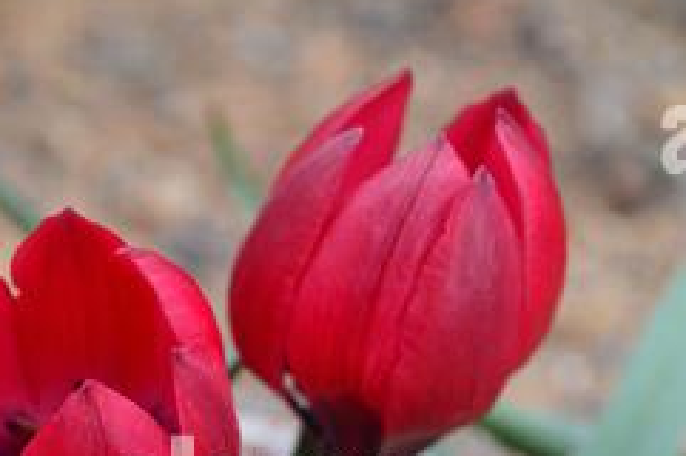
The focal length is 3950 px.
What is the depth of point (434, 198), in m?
0.478
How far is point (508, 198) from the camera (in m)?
0.485
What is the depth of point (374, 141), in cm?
49.7
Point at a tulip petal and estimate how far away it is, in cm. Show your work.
Location: (456, 323)
Edges: (417, 451), (493, 180)
Size in the image = sqrt((493 - 417)**2 + (451 - 180)**2) = 281 px
True size ~ 3.4 cm
Depth = focal length * true size / size in the image = 3950 * 3.4 / 281 = 47.8 cm
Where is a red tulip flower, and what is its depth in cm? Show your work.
Location: (402, 272)
Edges: (308, 420), (513, 92)
Size in the image = sqrt((513 - 308)**2 + (420 - 92)**2) = 387 px
True size ~ 4.7 cm
Depth = focal length * true size / size in the image = 3950 * 4.7 / 387 = 48.0 cm
